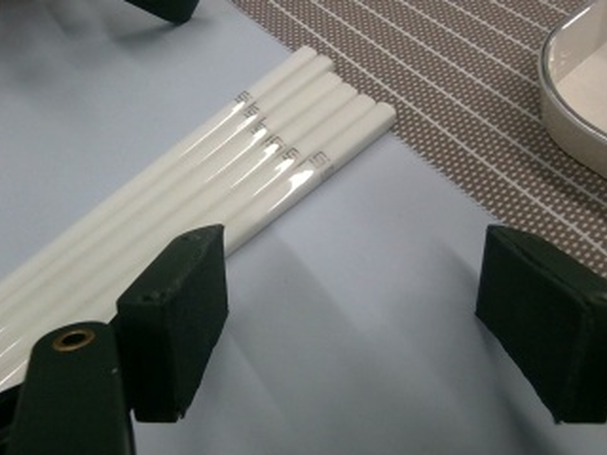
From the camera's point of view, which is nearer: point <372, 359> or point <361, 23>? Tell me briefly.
I'd say point <372, 359>.
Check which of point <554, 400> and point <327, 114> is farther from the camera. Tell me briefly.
Point <327, 114> is deeper.
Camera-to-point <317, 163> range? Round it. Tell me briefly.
Estimated at 5 inches.
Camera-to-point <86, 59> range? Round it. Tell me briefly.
The camera is 7 inches from point <86, 59>.
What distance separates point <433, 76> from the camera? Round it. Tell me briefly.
Point <433, 76> sits about 6 inches away.
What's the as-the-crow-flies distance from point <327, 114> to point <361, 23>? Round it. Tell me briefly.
Around 2 inches, point to point.
